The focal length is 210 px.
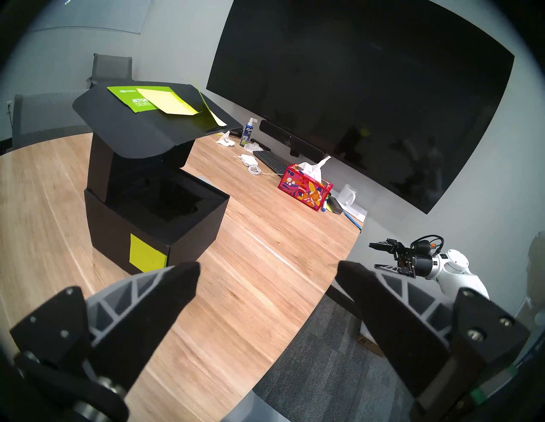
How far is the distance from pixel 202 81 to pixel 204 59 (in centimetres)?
18.3

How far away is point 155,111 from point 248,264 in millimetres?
422

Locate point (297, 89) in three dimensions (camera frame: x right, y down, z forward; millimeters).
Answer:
(151, -690, 1139)

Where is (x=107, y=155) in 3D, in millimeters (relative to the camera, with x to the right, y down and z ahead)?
(-245, -82, 279)

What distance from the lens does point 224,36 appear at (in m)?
1.259

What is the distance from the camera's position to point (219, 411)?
275 mm

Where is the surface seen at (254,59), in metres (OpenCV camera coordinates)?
(-0.099, -0.943, 1.210)

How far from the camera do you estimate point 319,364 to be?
112.5cm

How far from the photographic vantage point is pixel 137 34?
182.1 centimetres

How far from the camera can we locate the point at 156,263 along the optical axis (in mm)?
345

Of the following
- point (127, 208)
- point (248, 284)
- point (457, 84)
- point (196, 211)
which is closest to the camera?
point (127, 208)

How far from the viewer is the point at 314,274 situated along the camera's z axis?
62.5 centimetres

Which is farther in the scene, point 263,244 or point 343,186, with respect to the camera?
point 343,186

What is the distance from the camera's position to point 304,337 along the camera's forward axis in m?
1.244

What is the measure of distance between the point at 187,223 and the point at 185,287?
0.311m

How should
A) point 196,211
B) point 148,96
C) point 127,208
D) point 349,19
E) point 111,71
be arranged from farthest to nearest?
1. point 111,71
2. point 349,19
3. point 196,211
4. point 127,208
5. point 148,96

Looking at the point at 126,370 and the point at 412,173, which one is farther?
the point at 412,173

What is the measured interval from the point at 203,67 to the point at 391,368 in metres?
2.695

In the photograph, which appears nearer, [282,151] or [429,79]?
[429,79]

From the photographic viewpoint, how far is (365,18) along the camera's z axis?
32.94 inches

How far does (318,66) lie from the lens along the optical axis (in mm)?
1039

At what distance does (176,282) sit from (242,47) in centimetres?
157.7

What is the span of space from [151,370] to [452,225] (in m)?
1.423
